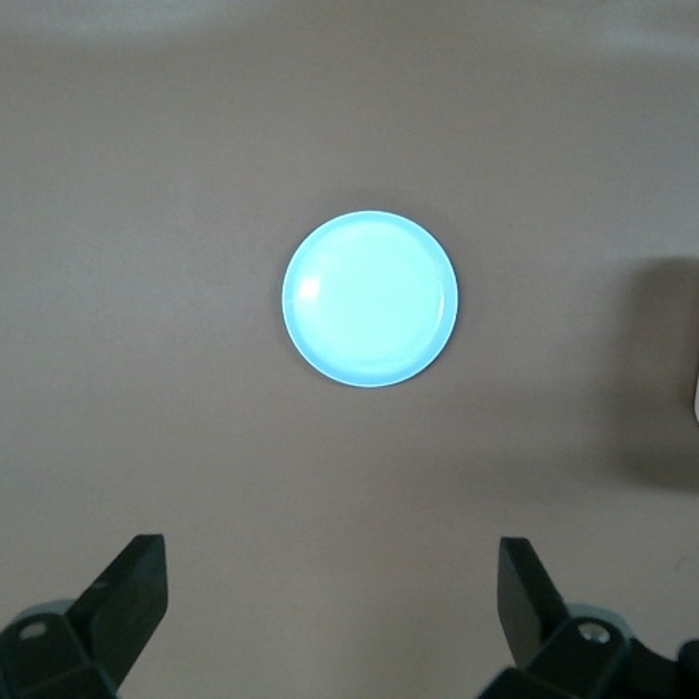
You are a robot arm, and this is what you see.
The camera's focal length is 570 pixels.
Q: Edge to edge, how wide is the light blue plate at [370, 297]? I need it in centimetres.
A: around 18.6 centimetres
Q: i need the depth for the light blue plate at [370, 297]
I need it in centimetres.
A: around 61.1 centimetres
